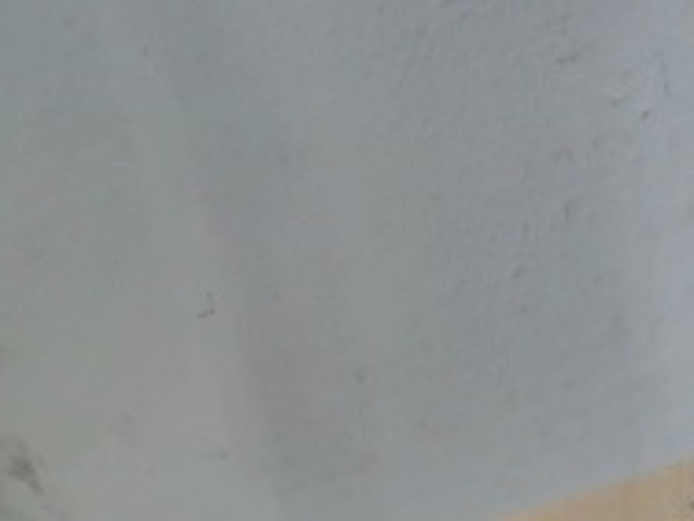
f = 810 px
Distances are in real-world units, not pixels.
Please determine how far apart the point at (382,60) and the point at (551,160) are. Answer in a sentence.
The point at (551,160) lies at a distance from the point at (382,60) of about 0.061 metres.
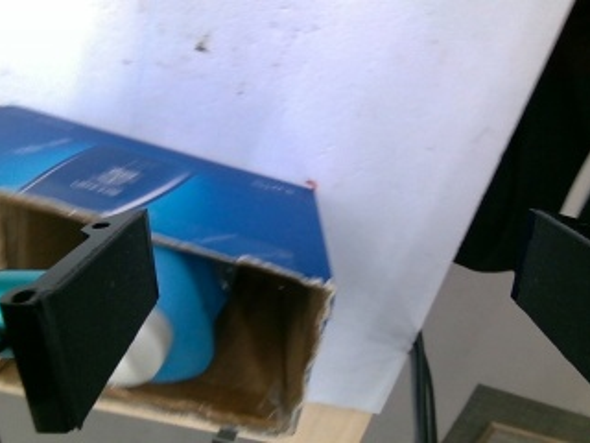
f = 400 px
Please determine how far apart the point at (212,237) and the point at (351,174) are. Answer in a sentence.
The point at (351,174) lies at a distance from the point at (212,237) of about 0.176 metres.
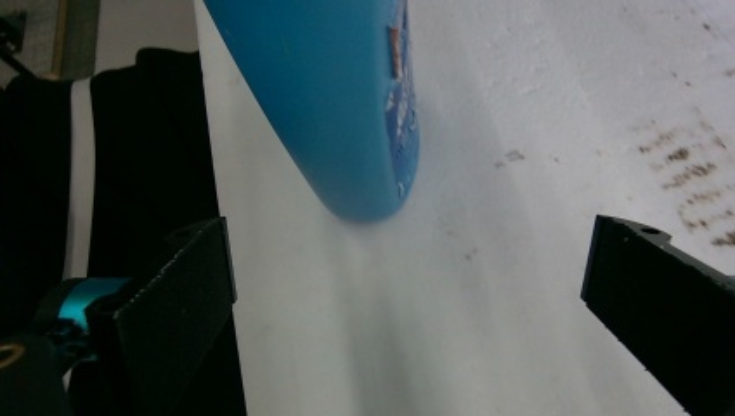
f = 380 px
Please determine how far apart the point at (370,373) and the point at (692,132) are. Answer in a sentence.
The point at (692,132) lies at a distance from the point at (370,373) of about 0.204 metres.
